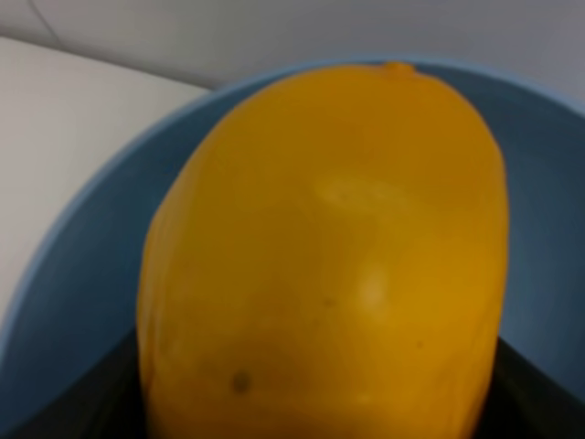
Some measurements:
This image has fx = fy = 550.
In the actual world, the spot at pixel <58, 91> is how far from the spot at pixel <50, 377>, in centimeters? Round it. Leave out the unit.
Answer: 18
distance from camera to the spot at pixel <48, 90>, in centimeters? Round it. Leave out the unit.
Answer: 31
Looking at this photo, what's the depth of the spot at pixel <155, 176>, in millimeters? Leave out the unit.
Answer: 188
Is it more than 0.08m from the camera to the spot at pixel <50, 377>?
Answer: yes
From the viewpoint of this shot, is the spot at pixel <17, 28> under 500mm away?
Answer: yes
